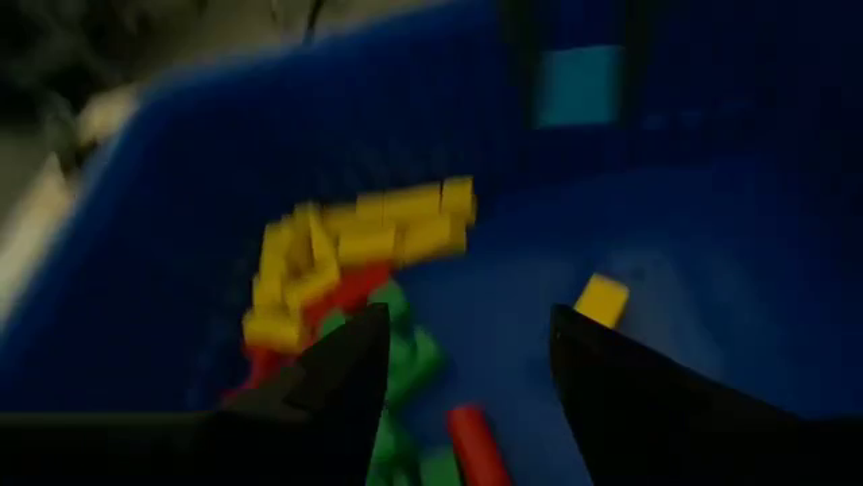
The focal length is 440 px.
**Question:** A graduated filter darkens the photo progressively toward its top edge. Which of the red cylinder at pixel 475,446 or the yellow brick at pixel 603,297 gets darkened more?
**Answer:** the yellow brick

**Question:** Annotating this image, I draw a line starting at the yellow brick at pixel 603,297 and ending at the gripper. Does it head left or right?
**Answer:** left

